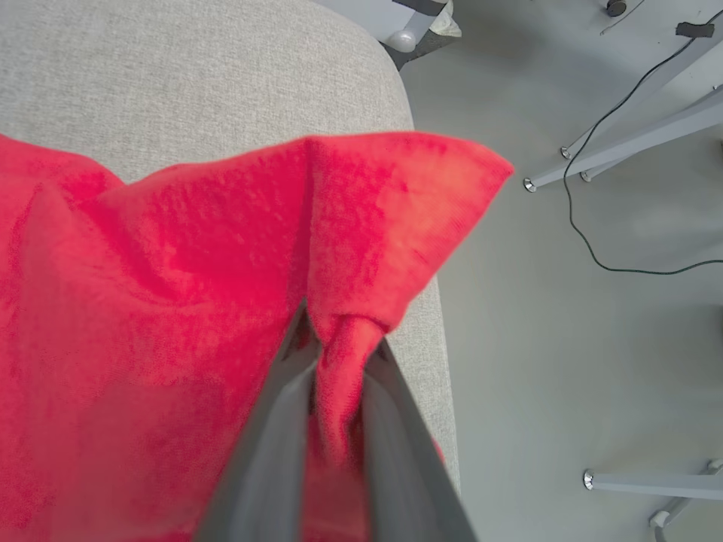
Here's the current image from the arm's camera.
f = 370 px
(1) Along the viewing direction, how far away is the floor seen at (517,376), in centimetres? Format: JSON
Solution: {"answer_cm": 108.3}
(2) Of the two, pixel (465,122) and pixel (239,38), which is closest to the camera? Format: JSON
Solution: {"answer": "pixel (239,38)"}
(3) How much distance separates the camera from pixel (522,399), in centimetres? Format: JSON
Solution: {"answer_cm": 106.9}
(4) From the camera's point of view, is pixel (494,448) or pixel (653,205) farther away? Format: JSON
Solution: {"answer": "pixel (653,205)"}
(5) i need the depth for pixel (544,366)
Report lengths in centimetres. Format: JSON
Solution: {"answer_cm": 117.6}
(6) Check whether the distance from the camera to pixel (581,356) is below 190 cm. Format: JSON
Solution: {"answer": true}
